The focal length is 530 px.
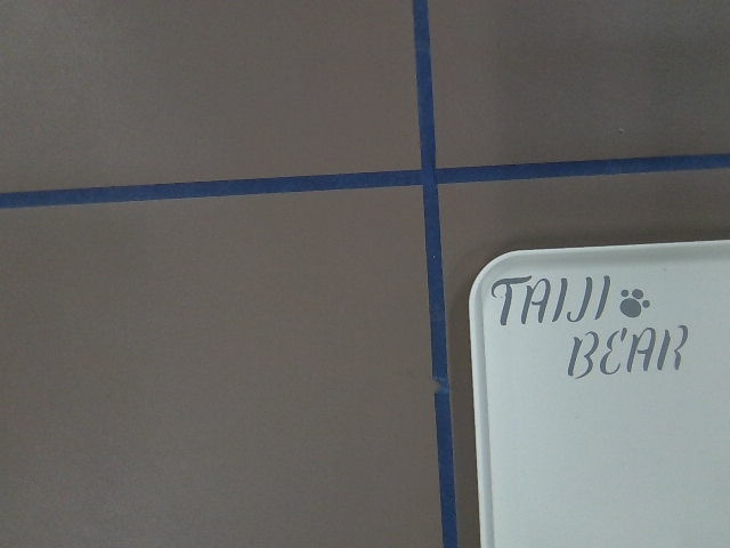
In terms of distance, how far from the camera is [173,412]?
34.7 centimetres

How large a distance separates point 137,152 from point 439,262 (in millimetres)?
208

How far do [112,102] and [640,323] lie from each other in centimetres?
37.3

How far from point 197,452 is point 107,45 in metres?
0.270

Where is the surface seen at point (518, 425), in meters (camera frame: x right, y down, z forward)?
(0.100, 0.097, 0.349)

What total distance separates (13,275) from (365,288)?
0.229m

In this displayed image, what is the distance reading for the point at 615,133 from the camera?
0.347 meters

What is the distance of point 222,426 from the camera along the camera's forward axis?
1.141 feet

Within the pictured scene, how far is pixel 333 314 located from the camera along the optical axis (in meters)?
0.347

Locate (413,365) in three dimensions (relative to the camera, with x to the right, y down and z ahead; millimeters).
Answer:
(31, 58, 349)

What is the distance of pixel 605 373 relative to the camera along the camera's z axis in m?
0.349

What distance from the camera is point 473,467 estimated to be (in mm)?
351

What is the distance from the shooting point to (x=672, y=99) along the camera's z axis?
0.347m

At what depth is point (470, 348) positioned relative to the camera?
1.143 ft

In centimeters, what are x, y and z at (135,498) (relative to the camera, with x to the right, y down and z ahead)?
(-15.1, 14.5, 34.8)

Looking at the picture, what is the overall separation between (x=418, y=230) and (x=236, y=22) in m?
0.177

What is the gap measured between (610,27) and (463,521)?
0.338m

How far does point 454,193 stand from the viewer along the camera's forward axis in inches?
13.65
